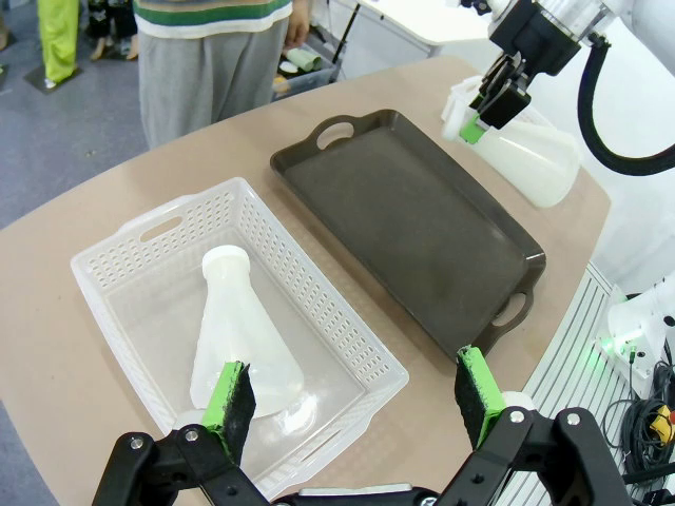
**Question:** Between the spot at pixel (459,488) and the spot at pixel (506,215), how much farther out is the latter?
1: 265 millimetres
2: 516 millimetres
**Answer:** 2: 516 millimetres

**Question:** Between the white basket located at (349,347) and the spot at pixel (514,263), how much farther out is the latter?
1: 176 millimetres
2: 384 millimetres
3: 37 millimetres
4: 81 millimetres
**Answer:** 1: 176 millimetres

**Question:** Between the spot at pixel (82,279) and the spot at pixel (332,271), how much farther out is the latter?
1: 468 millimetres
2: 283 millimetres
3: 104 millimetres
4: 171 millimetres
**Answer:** 4: 171 millimetres

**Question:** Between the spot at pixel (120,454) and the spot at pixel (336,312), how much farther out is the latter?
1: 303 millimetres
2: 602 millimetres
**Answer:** 1: 303 millimetres

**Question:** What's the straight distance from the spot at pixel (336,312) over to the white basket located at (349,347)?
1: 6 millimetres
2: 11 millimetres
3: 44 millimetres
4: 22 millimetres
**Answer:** 3: 44 millimetres

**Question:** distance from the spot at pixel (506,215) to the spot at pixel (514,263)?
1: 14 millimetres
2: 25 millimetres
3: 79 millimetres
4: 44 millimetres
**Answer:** 3: 79 millimetres

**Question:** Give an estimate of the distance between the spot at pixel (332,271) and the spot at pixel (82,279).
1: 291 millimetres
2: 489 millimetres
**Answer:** 1: 291 millimetres

